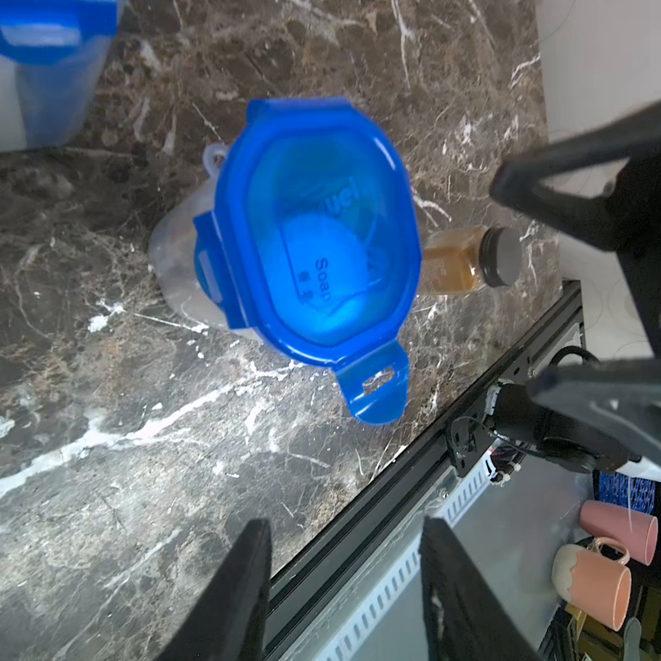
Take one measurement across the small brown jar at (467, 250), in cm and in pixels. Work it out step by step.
Actual span: about 4.7 cm
Opposite edges: (465, 229), (472, 291)
Span in the image = sqrt((472 - 465)^2 + (291 - 229)^2) = 62 px
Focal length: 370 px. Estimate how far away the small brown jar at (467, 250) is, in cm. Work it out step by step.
Depth = focal length * actual span / span in the image = 370 * 4.7 / 62 = 28.0 cm
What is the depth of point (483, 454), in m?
0.457
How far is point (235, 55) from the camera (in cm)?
24.7
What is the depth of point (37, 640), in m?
0.200
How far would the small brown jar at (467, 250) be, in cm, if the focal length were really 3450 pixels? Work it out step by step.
Depth = focal length * actual span / span in the image = 3450 * 4.7 / 62 = 261.5 cm
